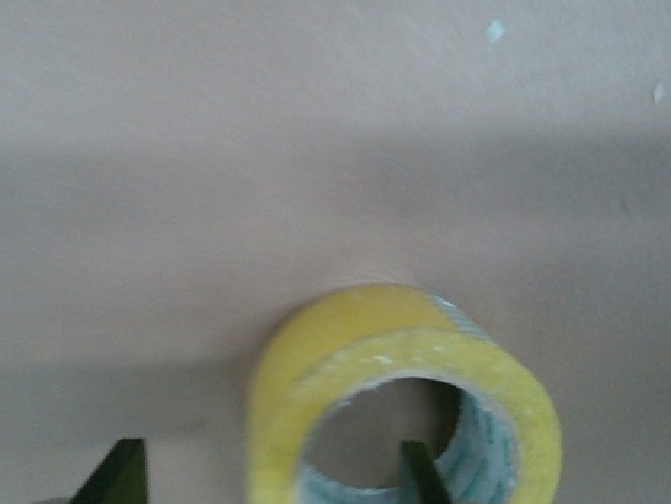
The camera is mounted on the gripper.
**If you stretched a string from point (349, 252) straight to point (387, 398), how long would it be?**
0.064 meters

**Any tape in view?**
yes

**How far back from the lens is point (570, 349)?**
0.241 meters

